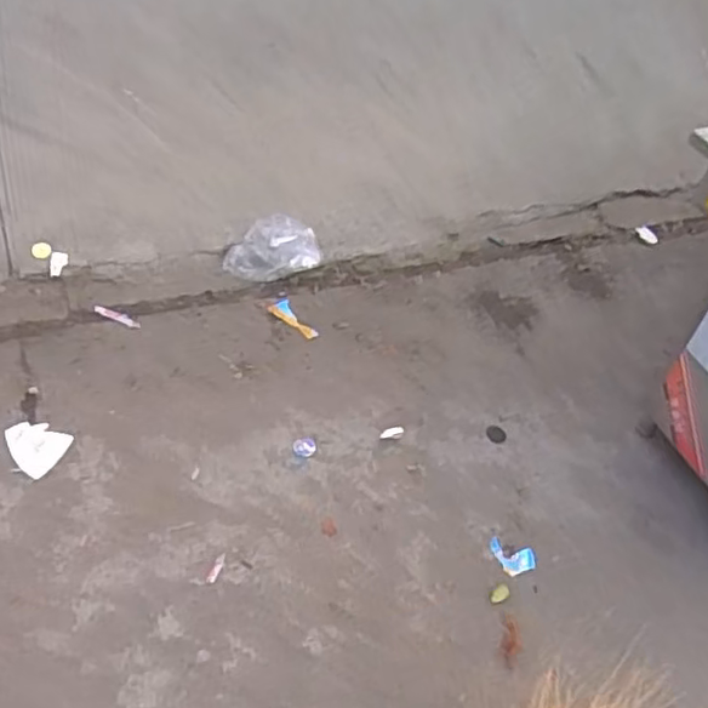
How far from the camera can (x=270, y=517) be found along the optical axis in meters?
1.48

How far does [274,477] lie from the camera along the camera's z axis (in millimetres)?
1540

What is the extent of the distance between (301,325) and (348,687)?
85.9cm

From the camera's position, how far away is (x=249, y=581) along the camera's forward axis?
1347 mm

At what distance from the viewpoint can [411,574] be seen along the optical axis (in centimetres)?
140.5

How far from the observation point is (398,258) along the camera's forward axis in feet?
6.78

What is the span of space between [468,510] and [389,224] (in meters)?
0.96

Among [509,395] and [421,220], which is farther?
[421,220]

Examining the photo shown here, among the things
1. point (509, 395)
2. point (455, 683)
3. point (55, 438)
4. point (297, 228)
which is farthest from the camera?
point (297, 228)

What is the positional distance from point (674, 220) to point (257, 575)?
1.68m

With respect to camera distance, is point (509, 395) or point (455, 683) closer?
point (455, 683)

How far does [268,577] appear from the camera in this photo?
135.4 cm

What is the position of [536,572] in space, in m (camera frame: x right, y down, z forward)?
(0.345, 0.414, 1.425)

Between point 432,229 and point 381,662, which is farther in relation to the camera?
point 432,229

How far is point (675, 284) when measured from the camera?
81.82 inches

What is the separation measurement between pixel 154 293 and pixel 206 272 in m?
0.14

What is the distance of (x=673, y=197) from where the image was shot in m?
2.42

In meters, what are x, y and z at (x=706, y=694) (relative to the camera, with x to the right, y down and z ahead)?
(0.589, 0.569, 1.266)

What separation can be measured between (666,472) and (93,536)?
1182 millimetres

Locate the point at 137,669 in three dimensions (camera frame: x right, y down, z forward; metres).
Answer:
(-0.357, 0.521, 1.225)

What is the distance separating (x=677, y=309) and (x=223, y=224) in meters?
1.24

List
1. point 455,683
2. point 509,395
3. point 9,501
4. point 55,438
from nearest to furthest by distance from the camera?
point 455,683 < point 9,501 < point 55,438 < point 509,395

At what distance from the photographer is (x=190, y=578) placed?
134.6cm
